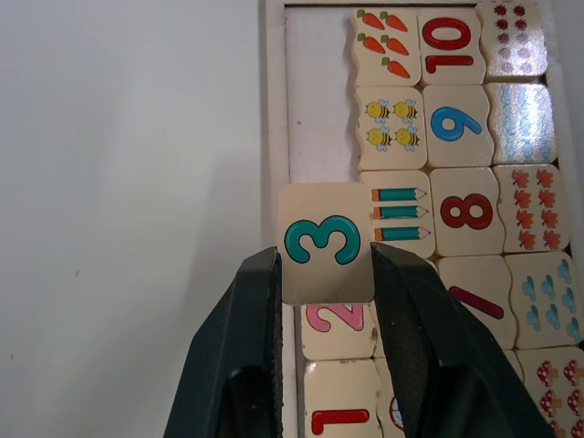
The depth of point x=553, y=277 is 14.0 centimetres.
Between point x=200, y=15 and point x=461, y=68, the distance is 11.5 centimetres.
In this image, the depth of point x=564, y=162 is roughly 14.8 centimetres.
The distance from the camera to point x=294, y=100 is 15.1 centimetres.
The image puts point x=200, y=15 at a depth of 15.7 centimetres.
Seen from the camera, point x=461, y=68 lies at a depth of 15.0 centimetres.
